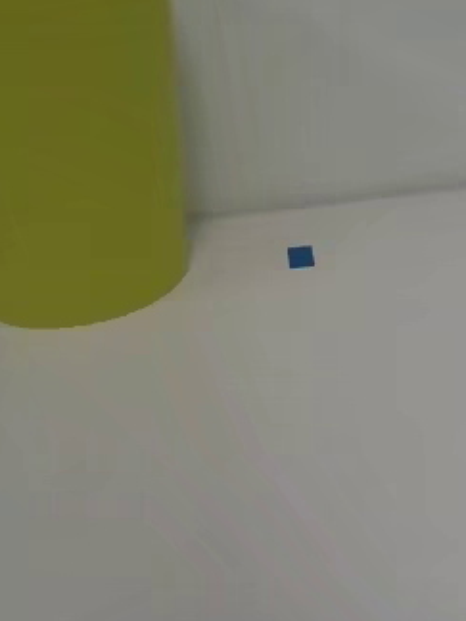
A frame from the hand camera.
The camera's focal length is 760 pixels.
1. how far apart pixel (361, 167) and pixel (234, 22)
(in millimeters)
161
2. how far apart pixel (231, 413) and pixel (18, 476)
(in millimeters)
114
3. how far apart pixel (428, 29) and pixel (298, 457)
(in millimeters)
398
4. Give me the range from the camera to pixel (298, 457). (in millimeters)
364
5. Which is nearer to the camera, would you say: pixel (231, 413) or pixel (234, 22)?
pixel (231, 413)
6. How far off is pixel (361, 167) from whoever took this picture, in millimeters?
655
